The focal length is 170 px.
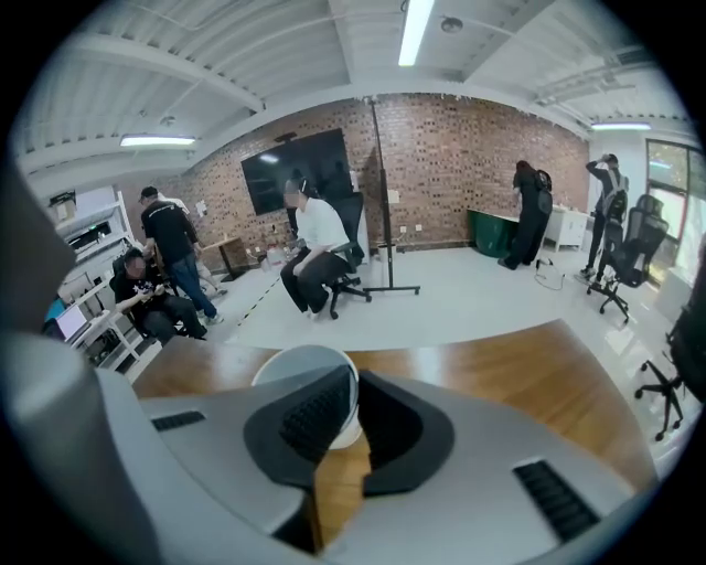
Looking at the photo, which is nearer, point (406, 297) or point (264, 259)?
point (406, 297)

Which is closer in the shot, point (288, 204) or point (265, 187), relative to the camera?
point (288, 204)

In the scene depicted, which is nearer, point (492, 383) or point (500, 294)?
point (492, 383)

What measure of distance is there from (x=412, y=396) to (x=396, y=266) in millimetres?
2196

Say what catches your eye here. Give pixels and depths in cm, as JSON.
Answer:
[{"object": "cup", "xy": [295, 370], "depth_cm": 11.6}]

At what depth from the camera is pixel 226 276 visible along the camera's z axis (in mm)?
2926

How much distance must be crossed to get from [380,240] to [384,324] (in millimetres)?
1639

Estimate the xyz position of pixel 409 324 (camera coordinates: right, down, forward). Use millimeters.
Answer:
(460, 359, 1260)

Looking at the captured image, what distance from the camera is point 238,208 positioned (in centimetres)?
256.7

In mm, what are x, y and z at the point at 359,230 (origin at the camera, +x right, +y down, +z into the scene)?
(98, -692, 2248)

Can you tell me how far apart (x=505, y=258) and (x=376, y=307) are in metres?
1.936

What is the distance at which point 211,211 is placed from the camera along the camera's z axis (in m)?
2.622

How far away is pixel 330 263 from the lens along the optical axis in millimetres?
1240

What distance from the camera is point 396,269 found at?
2.099 metres

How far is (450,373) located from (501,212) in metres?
3.206

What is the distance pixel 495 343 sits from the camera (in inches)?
8.29

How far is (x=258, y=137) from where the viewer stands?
197.4 cm

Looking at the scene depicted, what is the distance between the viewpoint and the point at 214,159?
7.016 feet
